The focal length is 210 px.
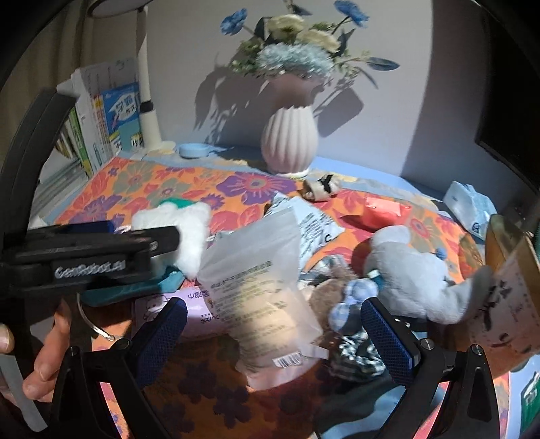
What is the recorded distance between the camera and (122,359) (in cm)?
5.1

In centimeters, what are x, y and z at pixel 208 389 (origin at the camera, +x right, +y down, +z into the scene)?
(-4.5, 10.4, 11.2)

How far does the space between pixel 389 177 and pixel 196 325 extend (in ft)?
1.431

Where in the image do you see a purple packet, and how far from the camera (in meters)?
[196,307], 0.140 meters

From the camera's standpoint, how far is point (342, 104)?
33.1 cm

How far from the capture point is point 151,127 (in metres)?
0.395

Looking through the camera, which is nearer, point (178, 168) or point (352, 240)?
point (352, 240)

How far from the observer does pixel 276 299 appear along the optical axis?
107 mm

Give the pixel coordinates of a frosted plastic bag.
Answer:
[257, 287]

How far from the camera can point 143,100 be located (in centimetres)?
34.3

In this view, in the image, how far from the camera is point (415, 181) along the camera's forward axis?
38.2 cm

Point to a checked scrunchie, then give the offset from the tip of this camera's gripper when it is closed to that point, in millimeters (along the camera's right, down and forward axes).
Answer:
(358, 355), offset (56, 41, -13)

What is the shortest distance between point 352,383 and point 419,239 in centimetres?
20.9

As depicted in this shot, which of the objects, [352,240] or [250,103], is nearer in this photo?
[352,240]

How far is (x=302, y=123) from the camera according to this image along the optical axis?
0.266m

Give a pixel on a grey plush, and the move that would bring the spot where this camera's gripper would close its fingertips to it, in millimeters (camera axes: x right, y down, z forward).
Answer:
(408, 274), offset (94, -12, -7)

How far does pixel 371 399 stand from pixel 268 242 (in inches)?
4.83

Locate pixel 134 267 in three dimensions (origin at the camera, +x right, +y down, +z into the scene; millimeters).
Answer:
(-71, 14, 89)

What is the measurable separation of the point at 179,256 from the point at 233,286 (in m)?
0.073

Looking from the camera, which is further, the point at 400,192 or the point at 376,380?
the point at 400,192

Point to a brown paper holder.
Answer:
(510, 297)

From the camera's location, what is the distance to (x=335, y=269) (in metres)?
0.150
